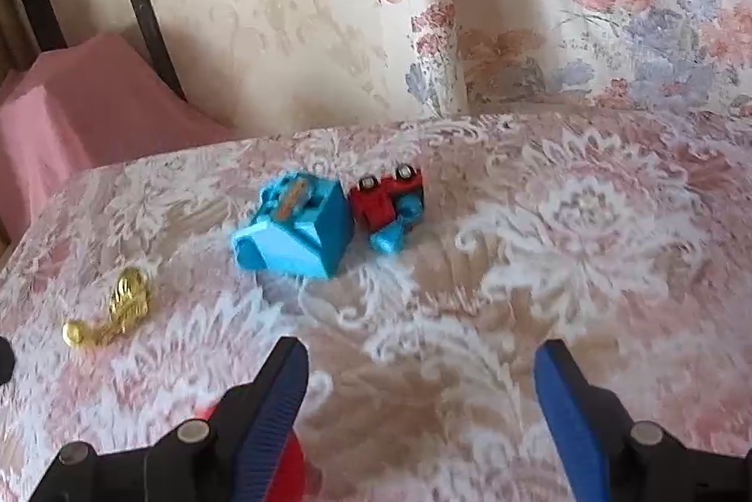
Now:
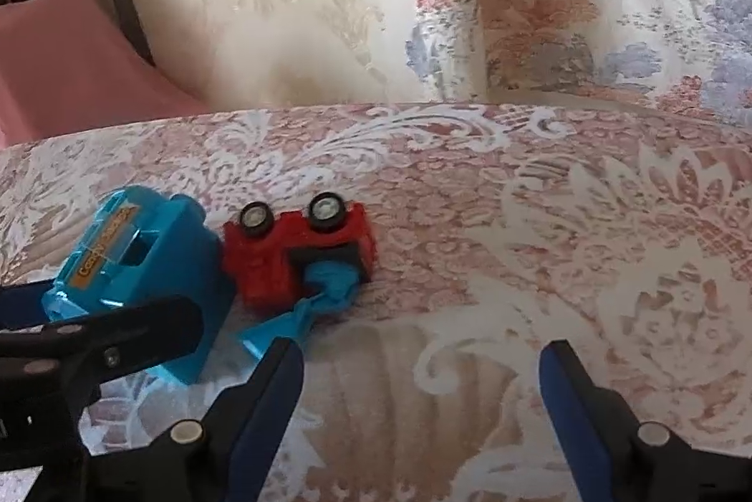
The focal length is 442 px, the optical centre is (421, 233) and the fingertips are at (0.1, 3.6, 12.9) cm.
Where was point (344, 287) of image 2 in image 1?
[416, 208]
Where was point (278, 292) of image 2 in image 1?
[387, 214]
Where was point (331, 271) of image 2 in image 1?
[410, 201]
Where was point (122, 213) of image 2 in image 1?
[299, 183]
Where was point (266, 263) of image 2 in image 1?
[379, 201]
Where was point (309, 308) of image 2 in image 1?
[403, 220]
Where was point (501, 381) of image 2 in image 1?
[496, 241]
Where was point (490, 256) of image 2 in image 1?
[485, 192]
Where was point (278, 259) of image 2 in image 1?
[385, 198]
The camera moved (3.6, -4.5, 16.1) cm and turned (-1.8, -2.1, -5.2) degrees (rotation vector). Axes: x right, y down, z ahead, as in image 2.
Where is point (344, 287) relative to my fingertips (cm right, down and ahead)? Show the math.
Match in image 1: (416, 208)
Lens distortion: small
Corrected for the turn = (416, 208) rotated by (1.8, 2.1, 5.2) degrees = (435, 194)
Shift in y = 194 - 287 = -93 px
Pixels from centre = 194 - 233 = -39 px
Depth = (focal length * move down - pixels from centre * move ahead) / shift = (442 * (-4.5) - (-39) * 16.1) / (-93) = (-1989 - (-627.9)) / (-93) = -1361.1 / (-93) = 14.6 cm
Right of the camera = (x - centre x) * depth / focal length = (344 - 421) * 14.6 / 442 = -2.5 cm
Down from the camera = (y - centre y) * depth / focal length = (287 - 233) * 14.6 / 442 = 1.8 cm
Offset = (right, down, depth) - fingertips = (-2.5, 1.8, 14.6) - (0.1, 3.6, 12.9) = (-2.6, -1.8, 1.7) cm
If I closed now, would that point be between the fingertips? no
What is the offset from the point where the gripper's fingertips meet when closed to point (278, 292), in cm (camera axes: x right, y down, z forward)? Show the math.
Match in image 1: (387, 214)
Lens distortion: small
Corrected for the turn = (387, 214) rotated by (1.8, 2.1, 5.2) degrees = (406, 198)
Shift in x = 406 - 278 = 128 px
Pixels from centre = 406 - 421 = -15 px
Depth = (focal length * move right - pixels from centre * move ahead) / shift = (442 * 3.6 - (-15) * 16.1) / 128 = (1591.2 - (-241.5)) / 128 = 1832.7 / 128 = 14.3 cm
Right of the camera ~ -4.8 cm
Down from the camera ~ 2.0 cm
Offset = (right, down, depth) - fingertips = (-4.8, 2.0, 14.3) - (0.1, 3.6, 12.9) = (-4.9, -1.6, 1.4) cm
If I closed now, would that point be between the fingertips? no
